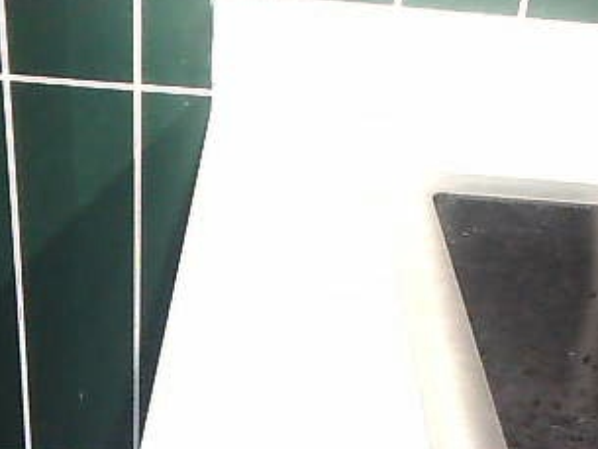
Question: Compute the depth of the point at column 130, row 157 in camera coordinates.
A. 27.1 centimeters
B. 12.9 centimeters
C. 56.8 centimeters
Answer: C.

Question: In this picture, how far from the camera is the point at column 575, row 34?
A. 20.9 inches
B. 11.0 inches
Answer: A.

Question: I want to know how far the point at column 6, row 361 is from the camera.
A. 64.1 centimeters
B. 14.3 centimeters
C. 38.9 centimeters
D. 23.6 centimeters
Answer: A.

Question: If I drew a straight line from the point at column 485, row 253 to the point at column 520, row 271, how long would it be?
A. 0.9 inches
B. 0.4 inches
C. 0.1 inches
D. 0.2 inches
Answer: A.

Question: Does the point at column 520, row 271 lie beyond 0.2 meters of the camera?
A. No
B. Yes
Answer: B.

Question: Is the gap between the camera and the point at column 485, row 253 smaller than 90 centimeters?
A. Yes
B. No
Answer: A.

